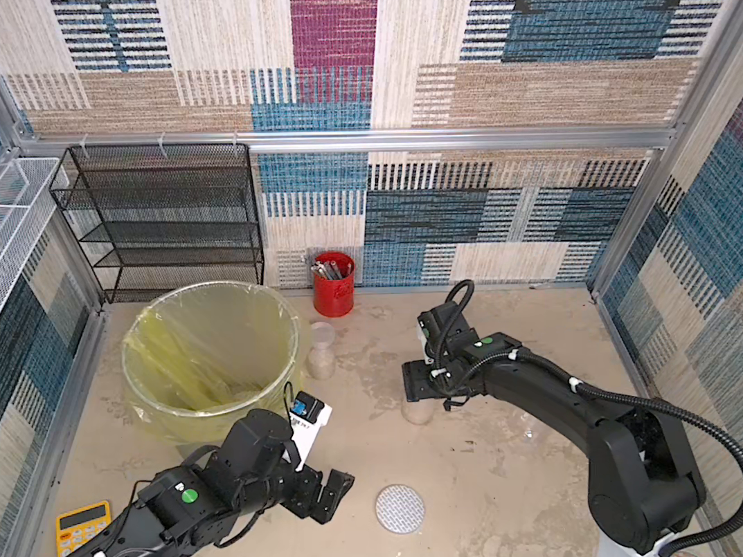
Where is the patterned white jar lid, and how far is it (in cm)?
(399, 508), 89.3 cm
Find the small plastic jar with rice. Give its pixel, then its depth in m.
(320, 362), 1.042 m
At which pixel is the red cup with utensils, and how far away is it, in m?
(333, 272), 1.058 m
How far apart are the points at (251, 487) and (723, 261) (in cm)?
85.5
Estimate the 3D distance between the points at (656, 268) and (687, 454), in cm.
67.7
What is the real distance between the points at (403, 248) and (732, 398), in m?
0.669
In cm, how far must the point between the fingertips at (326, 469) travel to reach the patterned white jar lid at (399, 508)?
20.9
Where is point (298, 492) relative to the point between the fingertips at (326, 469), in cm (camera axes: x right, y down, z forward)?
-3.4, 0.5, -9.8
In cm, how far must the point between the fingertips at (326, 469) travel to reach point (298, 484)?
10.5
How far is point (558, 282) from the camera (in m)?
1.271
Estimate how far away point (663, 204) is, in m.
1.031
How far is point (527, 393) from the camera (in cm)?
62.1
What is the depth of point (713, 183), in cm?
89.5
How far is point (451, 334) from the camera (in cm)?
75.1
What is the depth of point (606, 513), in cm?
53.2
